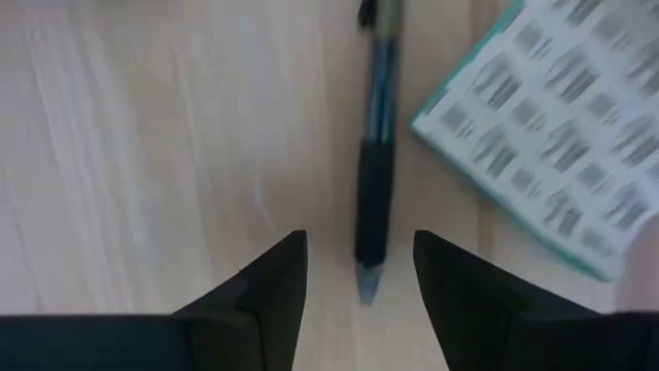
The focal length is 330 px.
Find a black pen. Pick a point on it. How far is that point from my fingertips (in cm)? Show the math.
Where the fingertips would meet: at (363, 247), depth ≈ 11.0 cm
Black pen: at (374, 176), depth ≈ 10.3 cm
Forward = object depth − fingertip depth = 10.3 − 11.0 = -0.7 cm
Right of the fingertips ≈ 0.3 cm
Down from the fingertips ≈ -2.3 cm
Total distance = √(forward² + right² + down²) = √((-0.7)² + 0.3² + (-2.3)²) = 2.4 cm
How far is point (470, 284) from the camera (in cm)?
7.1
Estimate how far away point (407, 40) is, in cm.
10.2
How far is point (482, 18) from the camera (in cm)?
10.1
